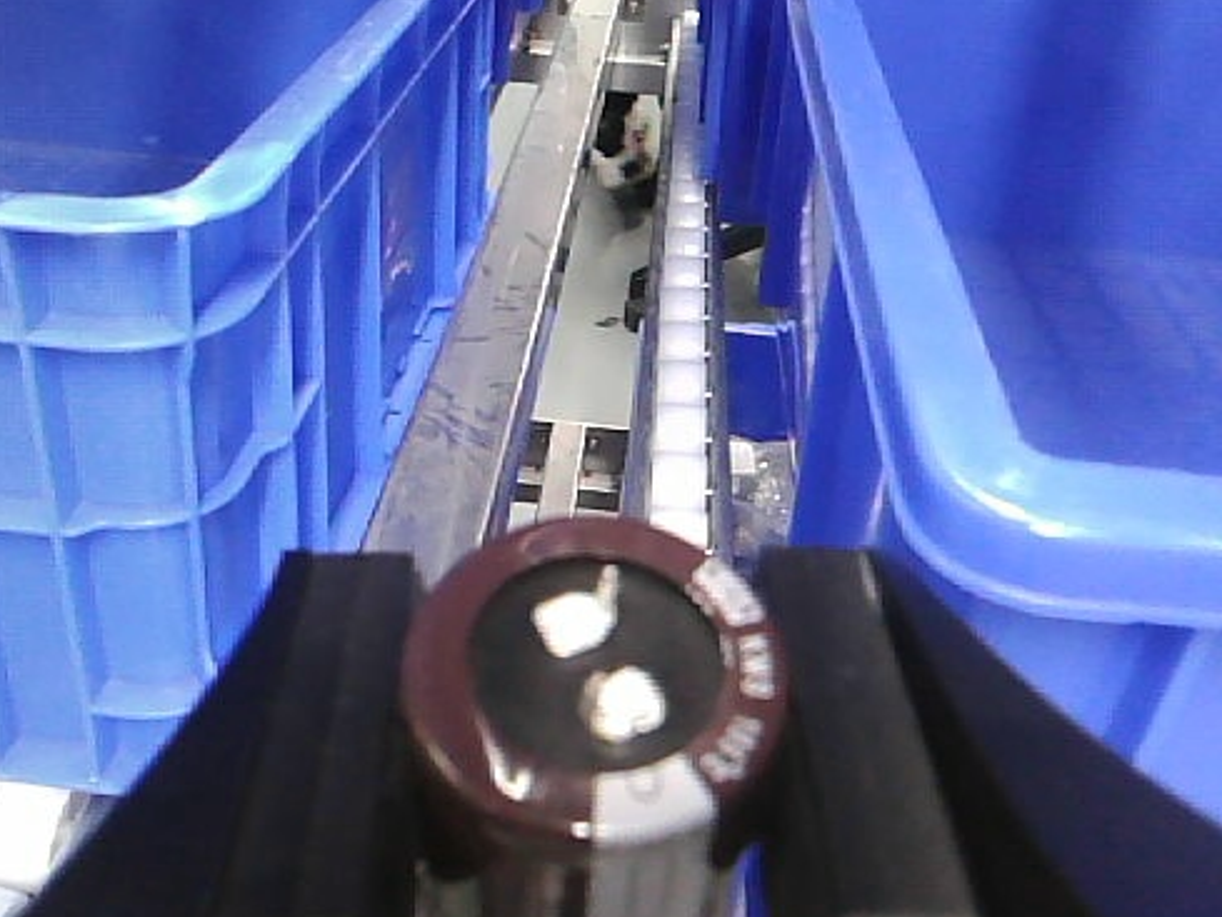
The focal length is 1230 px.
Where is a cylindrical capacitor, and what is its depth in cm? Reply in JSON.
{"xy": [593, 675], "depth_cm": 8.8}
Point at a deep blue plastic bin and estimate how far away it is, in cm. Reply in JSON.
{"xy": [1098, 126], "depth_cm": 62.0}
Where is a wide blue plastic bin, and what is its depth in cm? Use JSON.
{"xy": [138, 118], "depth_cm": 66.6}
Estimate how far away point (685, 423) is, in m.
0.51
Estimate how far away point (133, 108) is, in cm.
66.4
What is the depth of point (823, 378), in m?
0.33
